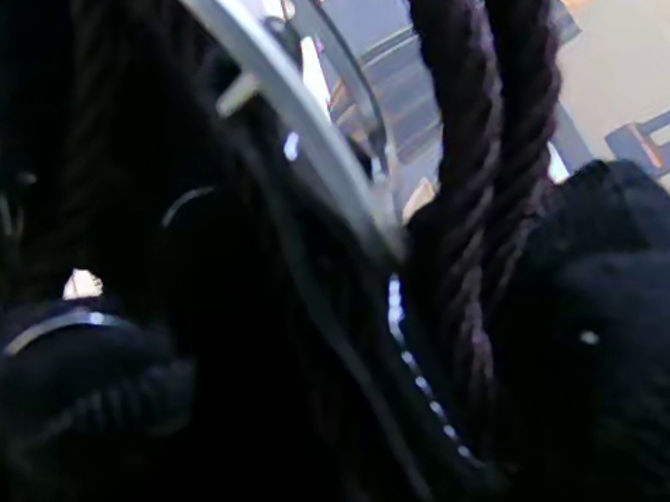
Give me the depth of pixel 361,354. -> About 9.1 cm.
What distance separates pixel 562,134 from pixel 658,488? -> About 47.7 cm.
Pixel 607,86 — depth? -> About 52.3 cm.
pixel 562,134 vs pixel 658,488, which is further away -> Pixel 562,134.
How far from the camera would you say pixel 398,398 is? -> About 9.0 cm.
